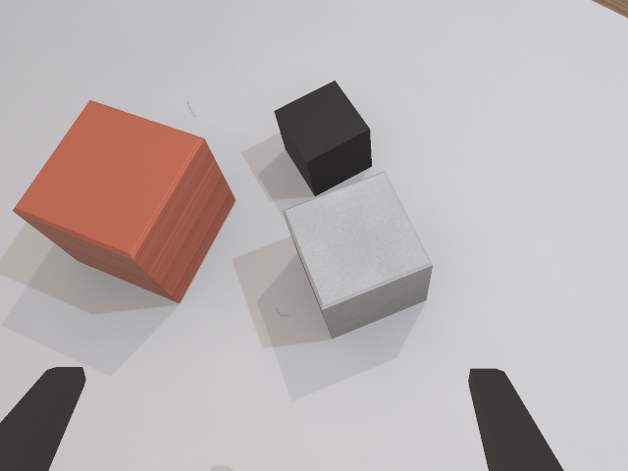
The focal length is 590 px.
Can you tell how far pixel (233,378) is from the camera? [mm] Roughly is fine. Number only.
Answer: 232
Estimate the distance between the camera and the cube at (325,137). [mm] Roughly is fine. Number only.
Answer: 238
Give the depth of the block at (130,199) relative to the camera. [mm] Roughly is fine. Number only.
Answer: 210
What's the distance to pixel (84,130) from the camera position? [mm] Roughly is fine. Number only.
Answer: 226
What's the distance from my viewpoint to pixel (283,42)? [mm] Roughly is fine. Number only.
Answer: 300
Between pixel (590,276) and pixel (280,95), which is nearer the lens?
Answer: pixel (590,276)
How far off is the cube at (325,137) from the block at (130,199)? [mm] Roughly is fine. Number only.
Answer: 79
